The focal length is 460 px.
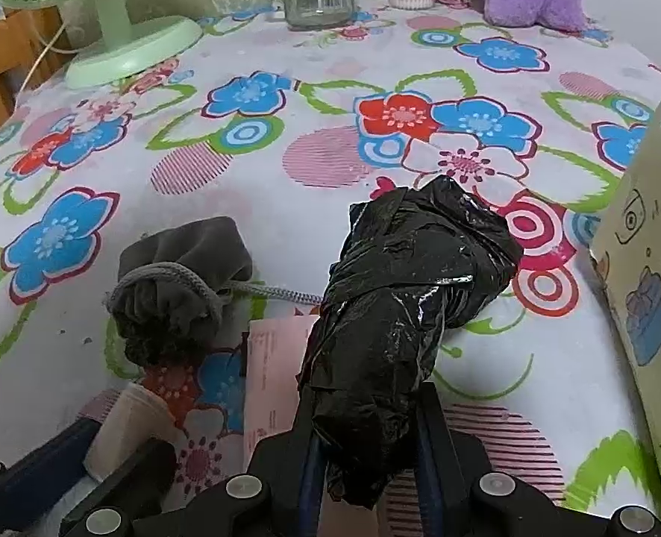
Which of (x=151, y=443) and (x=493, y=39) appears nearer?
(x=151, y=443)

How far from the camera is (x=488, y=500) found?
0.230ft

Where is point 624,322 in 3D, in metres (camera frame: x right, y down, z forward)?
(0.109, 0.020, 0.145)

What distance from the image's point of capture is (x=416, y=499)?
128 mm

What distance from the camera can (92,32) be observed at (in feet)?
1.79

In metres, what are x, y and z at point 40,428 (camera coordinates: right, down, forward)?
(-0.124, 0.066, 0.158)

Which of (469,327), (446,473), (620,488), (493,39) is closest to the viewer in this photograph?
(446,473)

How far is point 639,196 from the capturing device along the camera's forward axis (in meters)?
0.13

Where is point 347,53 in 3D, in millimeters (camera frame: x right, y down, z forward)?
(12, -191, 377)

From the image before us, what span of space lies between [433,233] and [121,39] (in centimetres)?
49.1

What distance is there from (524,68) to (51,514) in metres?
0.42

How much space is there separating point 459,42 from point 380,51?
0.08 m

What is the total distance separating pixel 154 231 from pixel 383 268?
16.0cm

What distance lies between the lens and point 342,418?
0.10 m

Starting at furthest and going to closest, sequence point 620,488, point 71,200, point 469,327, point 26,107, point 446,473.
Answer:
point 26,107 → point 71,200 → point 469,327 → point 620,488 → point 446,473

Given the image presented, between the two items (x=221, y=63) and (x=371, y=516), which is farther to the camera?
(x=221, y=63)

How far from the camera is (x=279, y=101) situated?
32.1 centimetres

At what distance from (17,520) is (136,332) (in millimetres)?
80

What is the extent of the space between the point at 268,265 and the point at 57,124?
0.32m

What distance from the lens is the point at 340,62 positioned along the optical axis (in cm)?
36.2

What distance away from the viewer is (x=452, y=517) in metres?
0.07

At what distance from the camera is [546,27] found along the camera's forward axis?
418mm

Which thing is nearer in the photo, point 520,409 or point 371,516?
point 371,516
